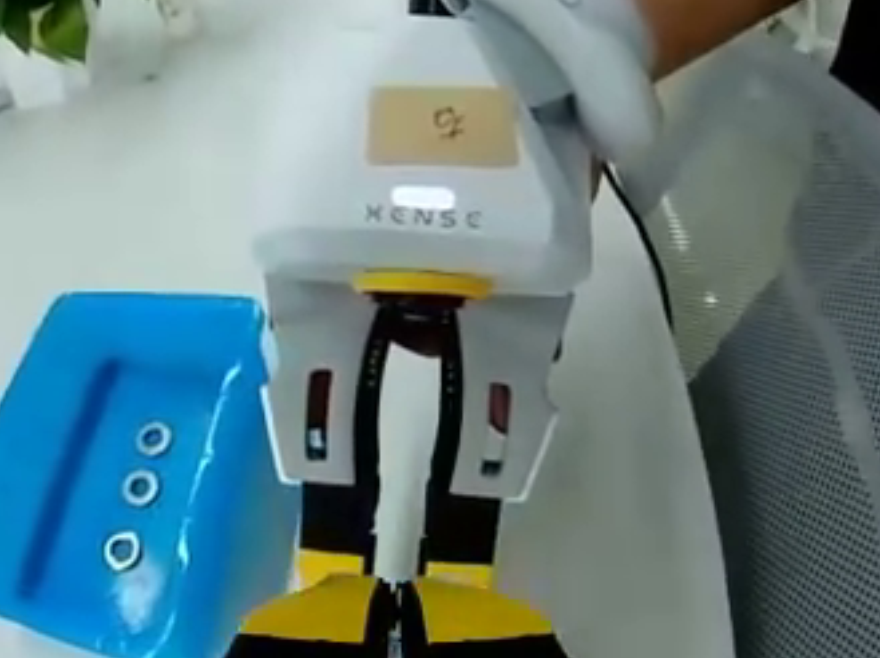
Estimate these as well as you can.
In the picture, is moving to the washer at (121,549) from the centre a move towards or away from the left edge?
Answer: Towards
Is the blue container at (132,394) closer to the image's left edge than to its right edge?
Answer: Yes
